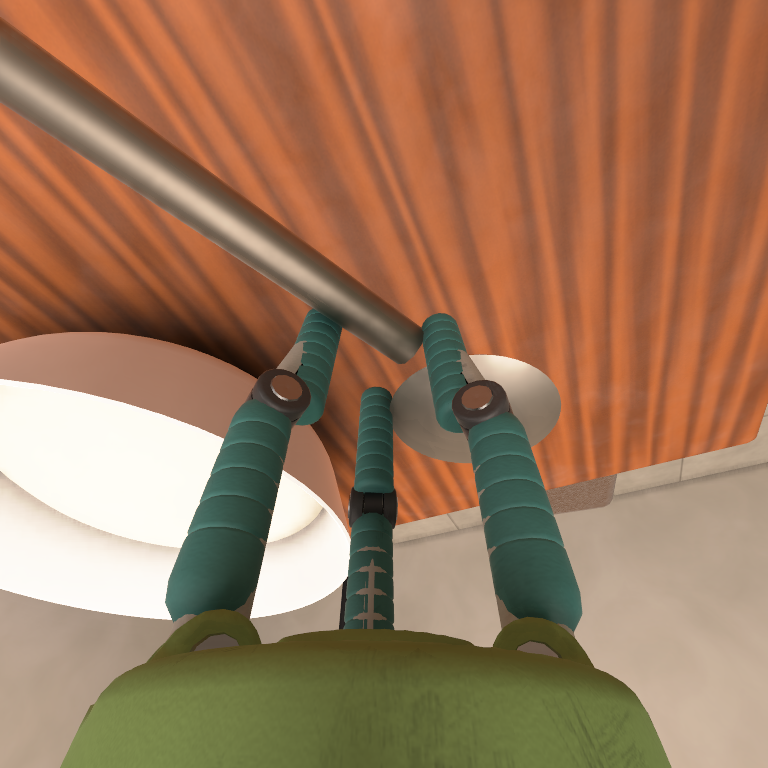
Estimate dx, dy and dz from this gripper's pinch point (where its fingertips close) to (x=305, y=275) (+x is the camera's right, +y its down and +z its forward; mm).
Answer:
(-22, -28, -25)

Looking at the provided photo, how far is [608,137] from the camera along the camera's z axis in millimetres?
245

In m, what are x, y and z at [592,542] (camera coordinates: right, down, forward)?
(1.080, 0.821, 1.801)

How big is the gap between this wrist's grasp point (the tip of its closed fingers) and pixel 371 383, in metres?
0.27

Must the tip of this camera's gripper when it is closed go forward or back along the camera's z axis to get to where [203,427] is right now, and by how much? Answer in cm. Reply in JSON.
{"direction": "forward", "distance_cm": 9.6}

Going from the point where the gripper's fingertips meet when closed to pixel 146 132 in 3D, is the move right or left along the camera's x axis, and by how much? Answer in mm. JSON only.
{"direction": "left", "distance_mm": 58}

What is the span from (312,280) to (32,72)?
0.239 ft

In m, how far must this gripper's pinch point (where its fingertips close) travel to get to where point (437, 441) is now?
0.04

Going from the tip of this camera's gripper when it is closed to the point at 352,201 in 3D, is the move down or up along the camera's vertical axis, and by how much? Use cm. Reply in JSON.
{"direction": "up", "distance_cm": 13.8}

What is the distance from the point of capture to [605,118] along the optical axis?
0.781ft

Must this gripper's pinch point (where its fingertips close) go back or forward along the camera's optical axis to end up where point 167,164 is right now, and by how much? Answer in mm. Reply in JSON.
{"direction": "back", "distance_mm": 42}

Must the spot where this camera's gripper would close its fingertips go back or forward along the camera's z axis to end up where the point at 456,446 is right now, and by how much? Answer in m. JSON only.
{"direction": "forward", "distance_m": 0.023}

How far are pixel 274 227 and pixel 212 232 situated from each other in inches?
0.66

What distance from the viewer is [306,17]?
0.21 metres

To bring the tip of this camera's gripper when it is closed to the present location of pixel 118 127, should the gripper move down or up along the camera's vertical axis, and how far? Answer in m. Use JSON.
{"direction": "up", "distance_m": 0.056}

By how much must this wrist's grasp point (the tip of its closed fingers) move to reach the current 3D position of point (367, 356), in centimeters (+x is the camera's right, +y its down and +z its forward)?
(-1.6, -2.4, 24.1)

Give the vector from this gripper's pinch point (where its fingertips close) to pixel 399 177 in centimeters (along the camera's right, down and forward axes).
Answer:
(1.3, -15.0, 13.2)

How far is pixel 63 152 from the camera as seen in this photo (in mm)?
251

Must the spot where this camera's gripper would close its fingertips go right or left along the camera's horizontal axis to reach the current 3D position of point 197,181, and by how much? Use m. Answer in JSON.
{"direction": "left", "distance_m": 0.047}
